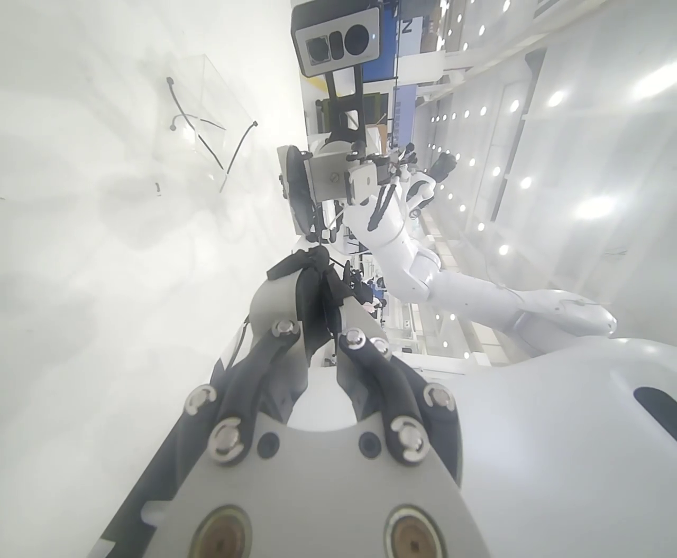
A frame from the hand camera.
Question: Give me the direct distance from the surface at column 528, row 426 to the surface at column 158, row 299. Answer in millimeters. Reply in plain English.
Answer: About 417 millimetres apart.

Question: Need depth of the surface at column 49, row 77 from the camera. Answer in millimeters. Reply in plain English.
Answer: It's roughly 146 millimetres from the lens.

Question: Need depth of the surface at column 70, row 507 from the camera. Answer in millimeters. Reply in plain English.
Answer: Its depth is about 164 millimetres.

Question: please estimate depth for the surface at column 158, row 299
Answer in millimeters. Reply in plain English.
Answer: Somewhere near 224 millimetres.

